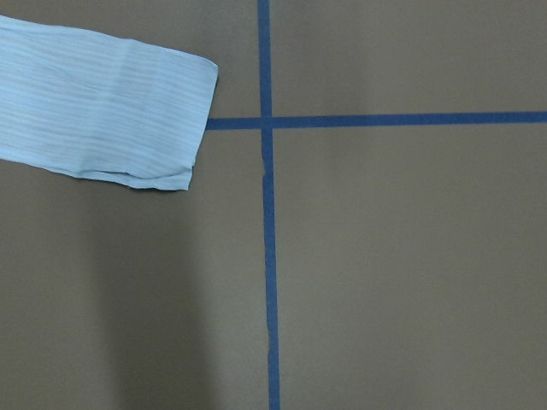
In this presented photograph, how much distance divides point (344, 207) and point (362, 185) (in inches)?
1.02

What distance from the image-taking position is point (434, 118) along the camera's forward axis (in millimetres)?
353

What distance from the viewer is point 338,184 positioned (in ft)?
1.16

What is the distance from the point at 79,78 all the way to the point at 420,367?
0.40 metres

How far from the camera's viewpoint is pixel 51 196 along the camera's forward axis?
33.8 cm

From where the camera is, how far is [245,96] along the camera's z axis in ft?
1.12

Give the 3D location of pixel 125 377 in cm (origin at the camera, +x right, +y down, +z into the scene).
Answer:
(-13.3, 15.4, 35.1)

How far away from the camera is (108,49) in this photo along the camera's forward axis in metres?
0.33

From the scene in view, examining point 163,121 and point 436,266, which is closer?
point 163,121

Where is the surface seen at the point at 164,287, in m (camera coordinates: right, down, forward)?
(-0.097, 0.074, 0.349)

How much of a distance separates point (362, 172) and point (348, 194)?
0.075 ft

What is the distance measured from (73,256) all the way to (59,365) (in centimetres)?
9.8

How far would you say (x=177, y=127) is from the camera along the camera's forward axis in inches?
13.26

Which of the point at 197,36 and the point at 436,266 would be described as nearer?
the point at 197,36

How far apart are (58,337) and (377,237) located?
11.64 inches

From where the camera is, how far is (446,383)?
1.212 feet

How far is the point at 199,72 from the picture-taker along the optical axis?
33.5 cm

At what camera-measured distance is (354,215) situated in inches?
13.97

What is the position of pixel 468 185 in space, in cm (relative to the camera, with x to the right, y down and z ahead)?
(17.6, -1.6, 35.9)

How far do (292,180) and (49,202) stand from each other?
0.21 m
